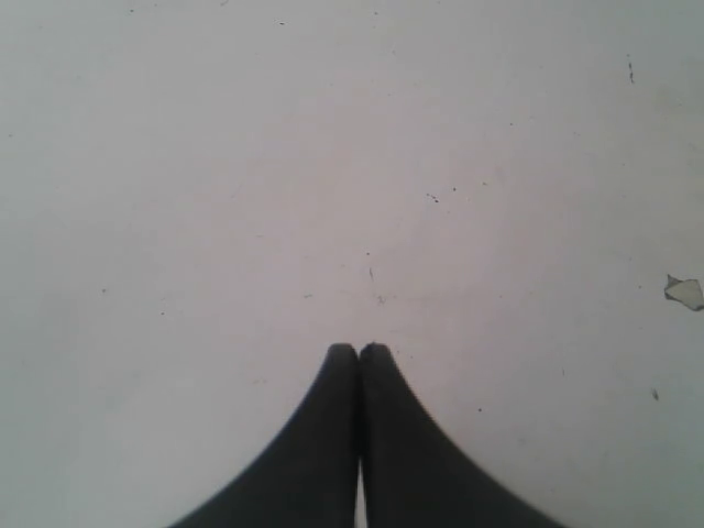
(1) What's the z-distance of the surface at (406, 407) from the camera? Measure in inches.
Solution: The camera is 3.5 in from the surface at (406, 407).
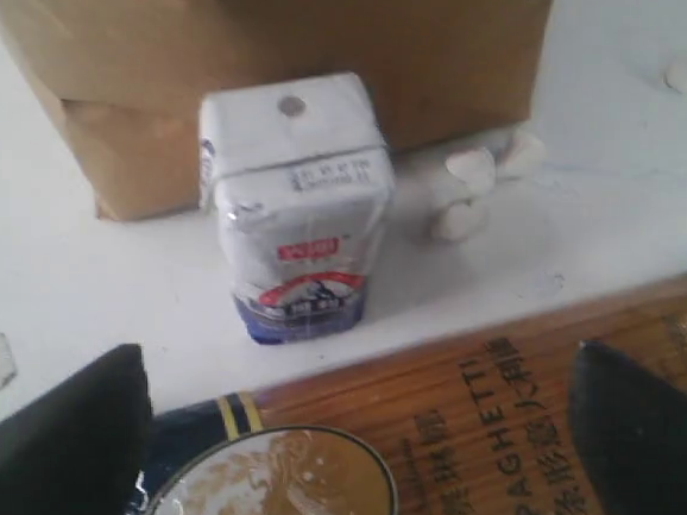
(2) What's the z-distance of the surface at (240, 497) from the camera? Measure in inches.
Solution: The camera is 7.2 in from the surface at (240, 497).
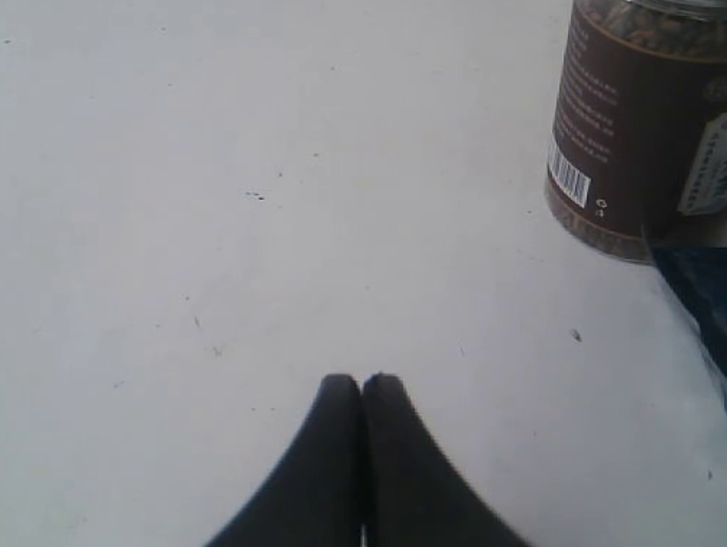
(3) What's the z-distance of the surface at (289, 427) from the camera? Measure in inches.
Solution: The camera is 9.5 in from the surface at (289, 427).
